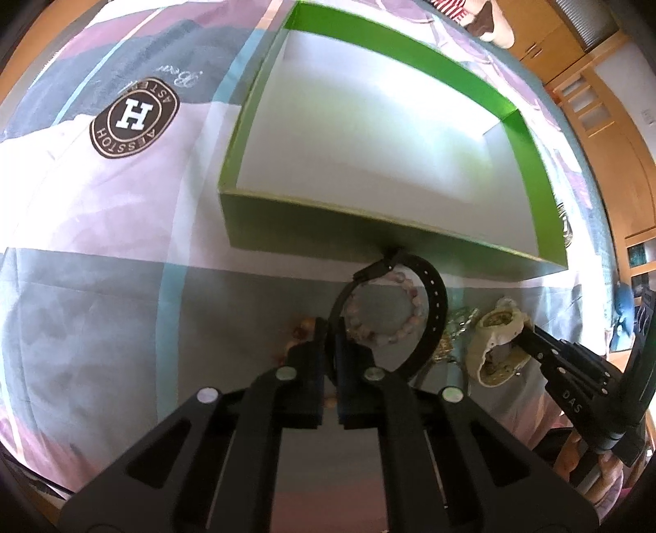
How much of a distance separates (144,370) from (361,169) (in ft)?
0.677

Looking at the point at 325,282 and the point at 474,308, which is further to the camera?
the point at 474,308

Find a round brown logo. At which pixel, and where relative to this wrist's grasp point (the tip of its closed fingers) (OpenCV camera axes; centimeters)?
[133,119], offset (-15.6, -14.9, 0.2)

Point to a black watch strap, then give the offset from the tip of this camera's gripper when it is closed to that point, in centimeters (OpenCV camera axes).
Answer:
(434, 303), offset (6.1, -1.1, 0.3)

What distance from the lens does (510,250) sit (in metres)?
0.119

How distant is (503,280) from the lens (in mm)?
207

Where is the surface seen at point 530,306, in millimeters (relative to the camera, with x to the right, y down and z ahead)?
(245, 54, 228)

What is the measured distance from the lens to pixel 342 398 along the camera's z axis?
7.0 cm

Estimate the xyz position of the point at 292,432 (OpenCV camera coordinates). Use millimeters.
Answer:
(-22, 108, 131)

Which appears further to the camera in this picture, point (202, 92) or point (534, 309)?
point (534, 309)

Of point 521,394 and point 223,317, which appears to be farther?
point 521,394

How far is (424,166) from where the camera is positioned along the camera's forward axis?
0.686ft

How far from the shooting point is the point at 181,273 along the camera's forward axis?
132mm

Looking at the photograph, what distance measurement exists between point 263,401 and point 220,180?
0.072 m

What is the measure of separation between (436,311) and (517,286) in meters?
0.176

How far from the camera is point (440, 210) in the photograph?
203mm

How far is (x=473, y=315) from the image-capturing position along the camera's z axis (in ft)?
0.635

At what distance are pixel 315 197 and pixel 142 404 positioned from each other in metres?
0.181

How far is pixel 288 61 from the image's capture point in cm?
19.0

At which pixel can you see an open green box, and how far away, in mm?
(308, 229), 110 mm

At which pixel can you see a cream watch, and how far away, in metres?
(497, 340), 0.157 metres

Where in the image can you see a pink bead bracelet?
(385, 323)
